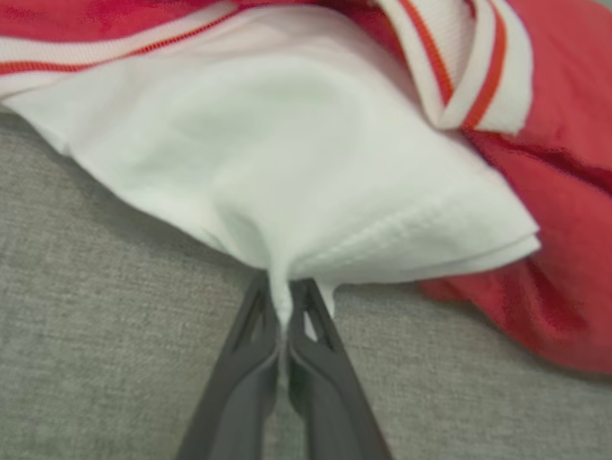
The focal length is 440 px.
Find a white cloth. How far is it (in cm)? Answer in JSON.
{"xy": [288, 177], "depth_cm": 9.1}
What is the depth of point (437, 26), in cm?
9.1
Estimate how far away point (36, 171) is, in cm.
10.8
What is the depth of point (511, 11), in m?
0.097
